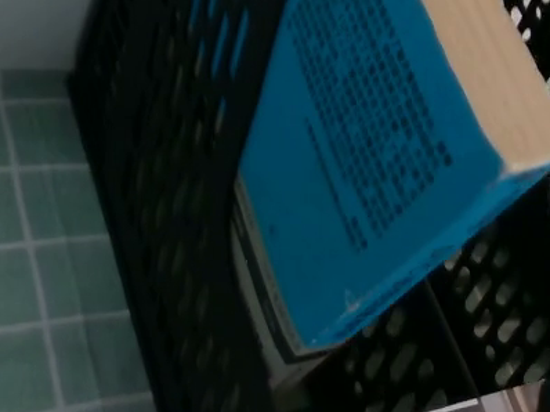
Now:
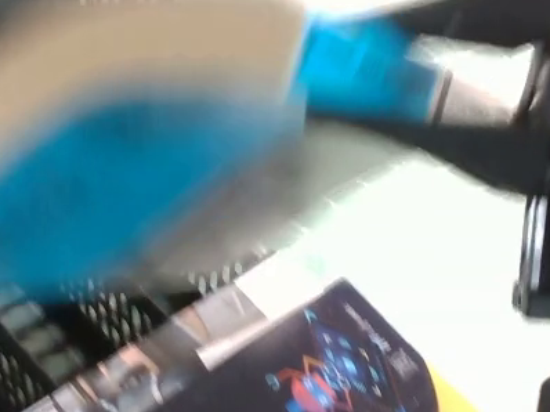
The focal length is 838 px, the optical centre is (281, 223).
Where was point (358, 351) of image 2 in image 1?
out of view
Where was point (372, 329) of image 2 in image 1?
out of view
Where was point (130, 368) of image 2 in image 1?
out of view
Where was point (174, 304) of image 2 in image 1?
out of view
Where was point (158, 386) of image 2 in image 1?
out of view
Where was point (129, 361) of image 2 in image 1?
out of view
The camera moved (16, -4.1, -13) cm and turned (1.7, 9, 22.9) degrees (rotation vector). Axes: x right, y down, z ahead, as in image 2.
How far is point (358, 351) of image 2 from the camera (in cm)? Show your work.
Match in image 1: out of view, so can't triangulate
Estimated depth ≈ 46.4 cm
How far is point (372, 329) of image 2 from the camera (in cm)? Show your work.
Match in image 1: out of view, so can't triangulate
Estimated depth ≈ 47.6 cm
